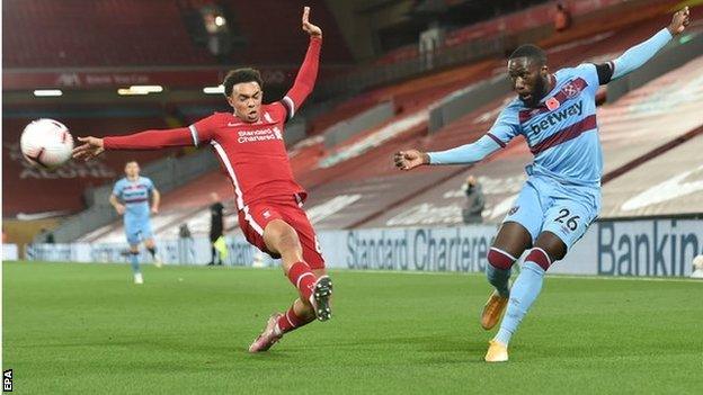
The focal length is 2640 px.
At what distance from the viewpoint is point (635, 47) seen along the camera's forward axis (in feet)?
57.3

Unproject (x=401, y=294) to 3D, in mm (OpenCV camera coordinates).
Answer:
(647, 1251, 34094)

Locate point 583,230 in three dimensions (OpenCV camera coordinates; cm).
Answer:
(146, 21, 1667)

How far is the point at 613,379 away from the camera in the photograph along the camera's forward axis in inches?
531

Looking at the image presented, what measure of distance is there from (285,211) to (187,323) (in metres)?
6.41

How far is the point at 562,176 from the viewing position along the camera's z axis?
55.6 ft

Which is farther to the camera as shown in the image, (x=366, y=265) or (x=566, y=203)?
(x=366, y=265)

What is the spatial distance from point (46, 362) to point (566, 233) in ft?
11.1

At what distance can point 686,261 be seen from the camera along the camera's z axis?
127 feet

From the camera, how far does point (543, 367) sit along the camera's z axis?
14.8 meters

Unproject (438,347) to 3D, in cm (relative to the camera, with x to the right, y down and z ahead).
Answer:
(60, 102, 1802)

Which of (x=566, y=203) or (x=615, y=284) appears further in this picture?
(x=615, y=284)

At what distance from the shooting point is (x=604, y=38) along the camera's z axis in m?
77.2

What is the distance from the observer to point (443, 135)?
79.3 metres

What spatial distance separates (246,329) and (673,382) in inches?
381

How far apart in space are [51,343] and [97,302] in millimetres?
11997

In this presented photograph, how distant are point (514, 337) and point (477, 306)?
8.67 m

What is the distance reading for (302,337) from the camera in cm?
2033

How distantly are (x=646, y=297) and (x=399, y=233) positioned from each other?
29.0 metres

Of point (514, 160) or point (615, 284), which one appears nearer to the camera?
point (615, 284)

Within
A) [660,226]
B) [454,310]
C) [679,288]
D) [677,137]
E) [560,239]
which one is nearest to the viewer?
[560,239]

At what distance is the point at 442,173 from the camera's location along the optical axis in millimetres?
74000

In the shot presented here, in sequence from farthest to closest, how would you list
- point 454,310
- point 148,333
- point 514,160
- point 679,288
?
point 514,160
point 679,288
point 454,310
point 148,333
